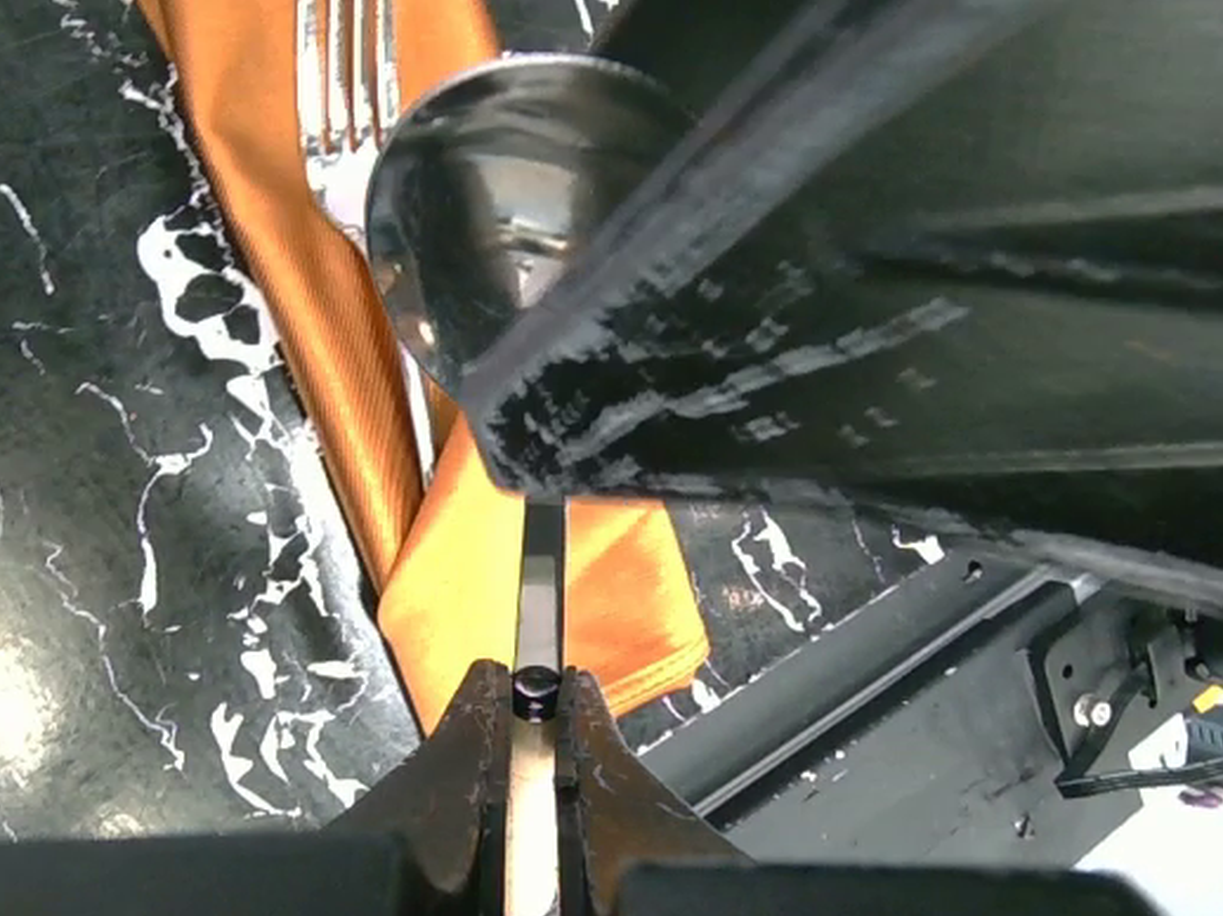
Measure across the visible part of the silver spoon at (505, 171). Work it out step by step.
True span ≈ 3.2 cm
Edges: (386, 303), (604, 62)
Span in the image = √((604 - 386)² + (303 - 62)²) = 325 px
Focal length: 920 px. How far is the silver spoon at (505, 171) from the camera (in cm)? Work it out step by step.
Depth = focal length × true span / span in the image = 920 × 3.2 / 325 = 9.1 cm
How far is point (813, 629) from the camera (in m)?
0.324
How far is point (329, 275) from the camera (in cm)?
23.0
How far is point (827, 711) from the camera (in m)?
0.347
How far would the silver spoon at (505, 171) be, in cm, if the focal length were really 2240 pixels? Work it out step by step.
Depth = focal length × true span / span in the image = 2240 × 3.2 / 325 = 22.1 cm
